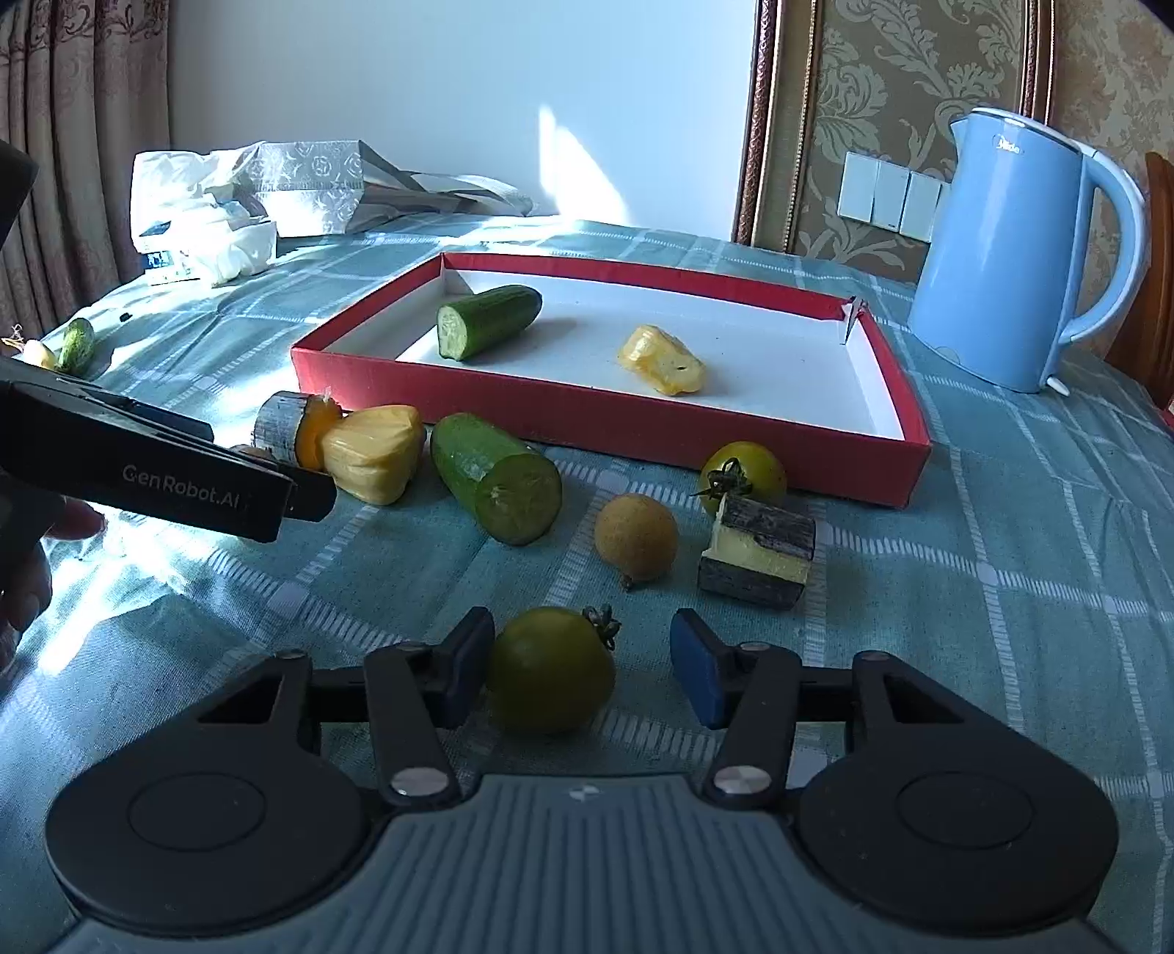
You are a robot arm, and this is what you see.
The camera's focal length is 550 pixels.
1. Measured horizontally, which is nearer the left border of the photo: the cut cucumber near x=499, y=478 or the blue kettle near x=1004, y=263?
The cut cucumber.
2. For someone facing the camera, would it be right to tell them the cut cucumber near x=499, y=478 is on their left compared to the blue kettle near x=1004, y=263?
No.
